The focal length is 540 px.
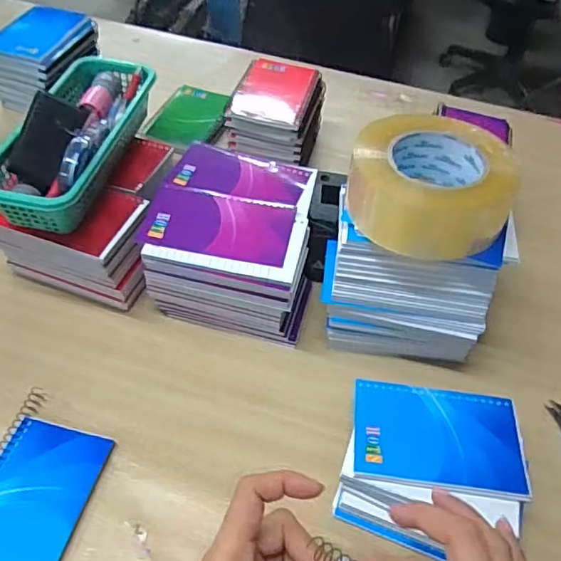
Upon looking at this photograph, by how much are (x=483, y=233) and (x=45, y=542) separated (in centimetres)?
39.8

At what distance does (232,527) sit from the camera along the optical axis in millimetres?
293

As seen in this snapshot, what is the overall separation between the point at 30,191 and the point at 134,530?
0.300 m

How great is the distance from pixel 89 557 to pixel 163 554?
5.2cm

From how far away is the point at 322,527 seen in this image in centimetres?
40.8

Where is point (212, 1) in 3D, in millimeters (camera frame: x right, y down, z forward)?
(-141, -579, 1112)

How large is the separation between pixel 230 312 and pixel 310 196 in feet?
0.456

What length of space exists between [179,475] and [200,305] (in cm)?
15.2

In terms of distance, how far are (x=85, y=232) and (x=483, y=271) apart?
1.118 feet

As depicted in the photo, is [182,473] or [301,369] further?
[301,369]

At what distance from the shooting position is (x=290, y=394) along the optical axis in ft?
1.574

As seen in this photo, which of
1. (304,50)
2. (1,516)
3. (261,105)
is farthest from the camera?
(304,50)

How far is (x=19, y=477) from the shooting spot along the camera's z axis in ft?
1.367

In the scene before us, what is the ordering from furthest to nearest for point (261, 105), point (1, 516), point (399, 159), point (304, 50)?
point (304, 50)
point (261, 105)
point (399, 159)
point (1, 516)

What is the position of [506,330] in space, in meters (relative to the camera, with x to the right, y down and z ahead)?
(0.232, 0.051, 0.549)

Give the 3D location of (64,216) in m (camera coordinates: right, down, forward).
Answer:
(-0.183, -0.054, 0.454)

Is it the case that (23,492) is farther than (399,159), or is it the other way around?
(399,159)

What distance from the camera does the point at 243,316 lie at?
502 mm

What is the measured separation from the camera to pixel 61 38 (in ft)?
2.392

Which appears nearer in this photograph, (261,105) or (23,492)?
(23,492)

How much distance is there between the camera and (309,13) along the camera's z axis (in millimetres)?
2372

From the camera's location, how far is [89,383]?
48.4 centimetres

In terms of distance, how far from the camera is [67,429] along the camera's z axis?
1.442ft
